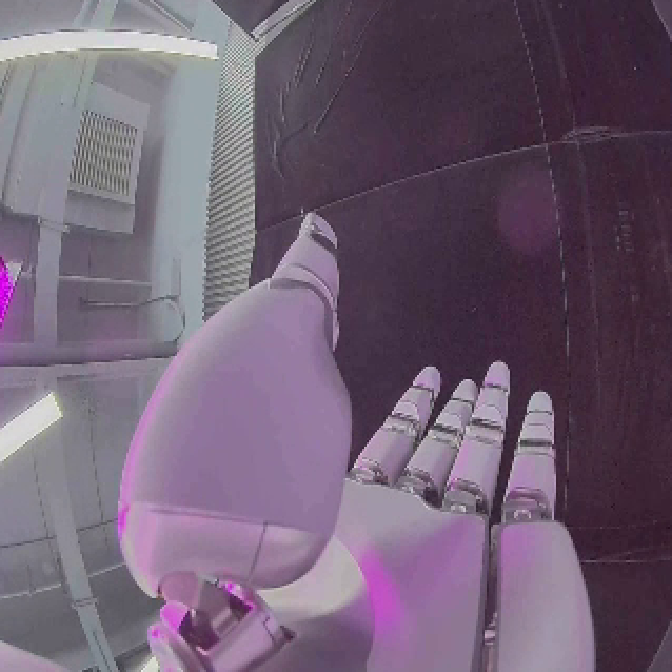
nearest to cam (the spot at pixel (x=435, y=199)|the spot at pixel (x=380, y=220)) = spot at pixel (x=435, y=199)
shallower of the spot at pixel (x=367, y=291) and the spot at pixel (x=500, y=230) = spot at pixel (x=500, y=230)
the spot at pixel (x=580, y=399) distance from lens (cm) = 43
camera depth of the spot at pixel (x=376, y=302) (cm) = 73
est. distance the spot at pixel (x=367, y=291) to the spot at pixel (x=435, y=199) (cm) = 26
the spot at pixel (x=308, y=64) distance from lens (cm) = 88
